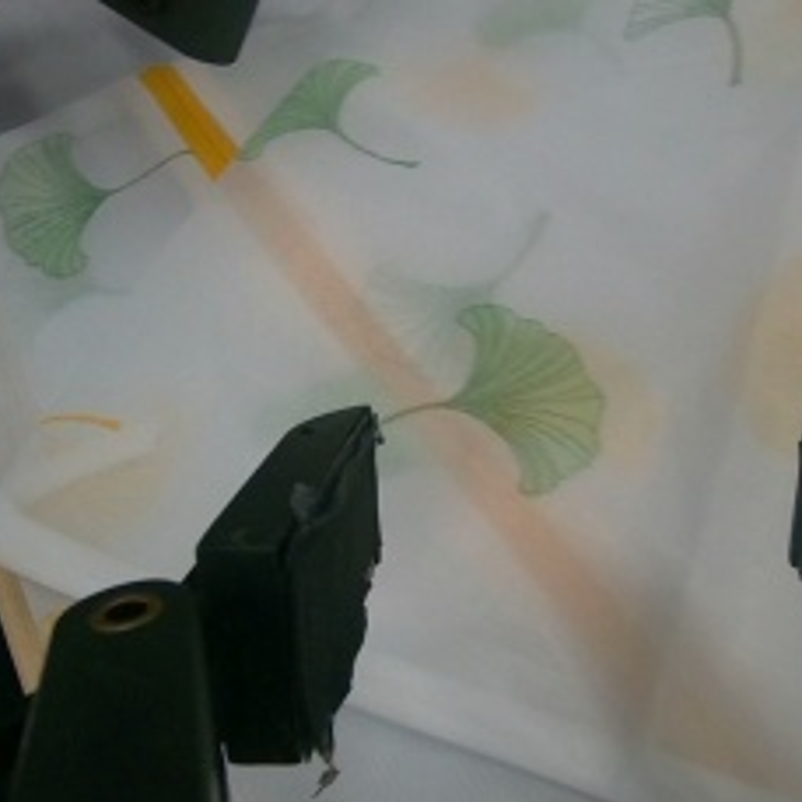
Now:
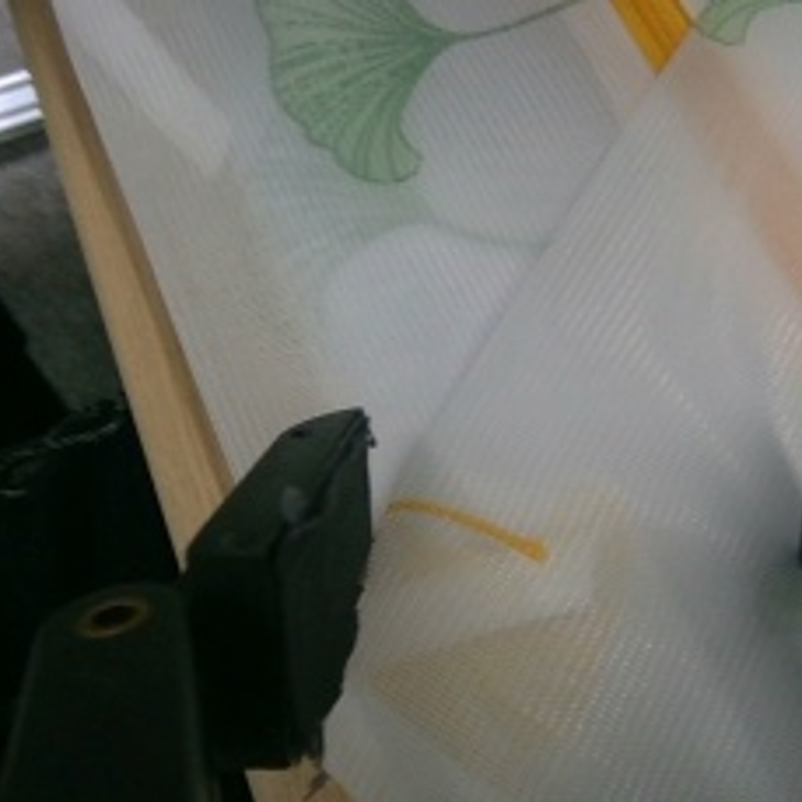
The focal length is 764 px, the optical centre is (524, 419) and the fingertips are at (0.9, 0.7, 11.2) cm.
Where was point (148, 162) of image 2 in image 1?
out of view
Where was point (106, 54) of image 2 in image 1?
out of view
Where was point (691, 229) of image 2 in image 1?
[228, 256]
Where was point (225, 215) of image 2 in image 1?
out of view
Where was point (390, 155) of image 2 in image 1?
[72, 261]
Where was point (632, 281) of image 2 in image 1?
[195, 290]
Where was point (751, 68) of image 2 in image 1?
[270, 169]
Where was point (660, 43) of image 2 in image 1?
[218, 168]
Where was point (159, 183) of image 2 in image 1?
out of view
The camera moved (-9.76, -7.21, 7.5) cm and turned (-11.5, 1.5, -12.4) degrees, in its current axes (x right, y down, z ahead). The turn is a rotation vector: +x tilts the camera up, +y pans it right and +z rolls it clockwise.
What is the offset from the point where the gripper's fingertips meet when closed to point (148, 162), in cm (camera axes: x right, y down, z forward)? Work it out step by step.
Match in image 1: out of view, so can't triangulate
Depth by eye ~ 12.3 cm
Right of the camera = (x - centre x) * depth / focal length = (148 - 524) * 12.3 / 764 = -6.1 cm
Down from the camera = (y - centre y) * depth / focal length = (162 - 419) * 12.3 / 764 = -4.1 cm
Offset = (right, down, depth) - fingertips = (-6.1, -4.1, 12.3) - (0.9, 0.7, 11.2) = (-7.0, -4.8, 1.1) cm
Is that point where the fingertips would close? no
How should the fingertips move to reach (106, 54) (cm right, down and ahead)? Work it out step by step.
Match in image 1: out of view, so can't triangulate
Depth by eye ~ 12.9 cm
Right of the camera = (x - centre x) * depth / focal length = (106 - 524) * 12.9 / 764 = -7.1 cm
Down from the camera = (y - centre y) * depth / focal length = (54 - 419) * 12.9 / 764 = -6.2 cm
Offset = (right, down, depth) - fingertips = (-7.1, -6.2, 12.9) - (0.9, 0.7, 11.2) = (-8.0, -6.9, 1.7) cm
Is that point where the fingertips would close? no
